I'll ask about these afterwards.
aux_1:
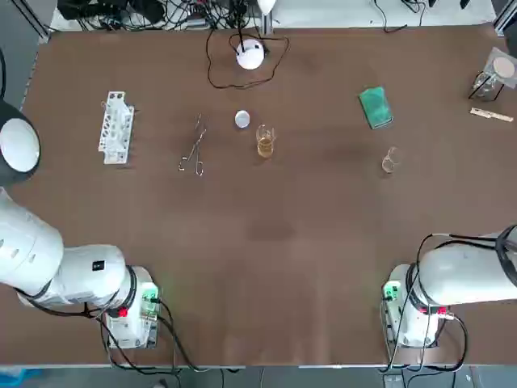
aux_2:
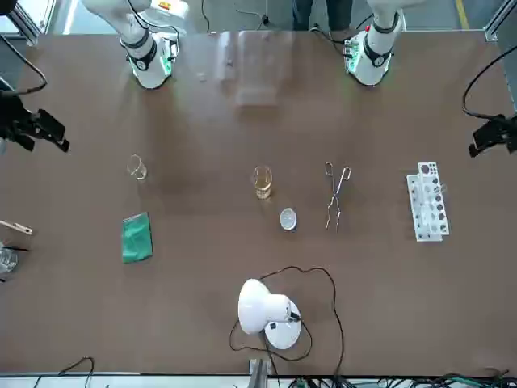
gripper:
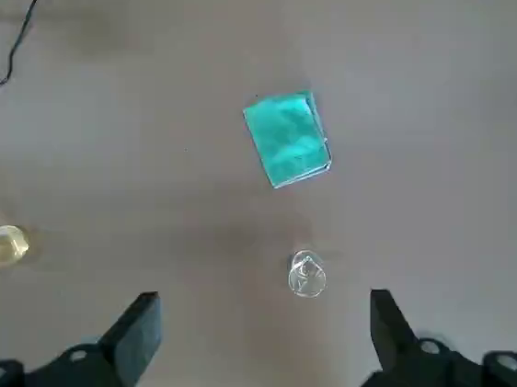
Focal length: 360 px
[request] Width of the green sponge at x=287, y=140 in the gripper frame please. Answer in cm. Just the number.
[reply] 11.7
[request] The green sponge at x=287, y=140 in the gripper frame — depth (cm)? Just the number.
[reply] 60.3
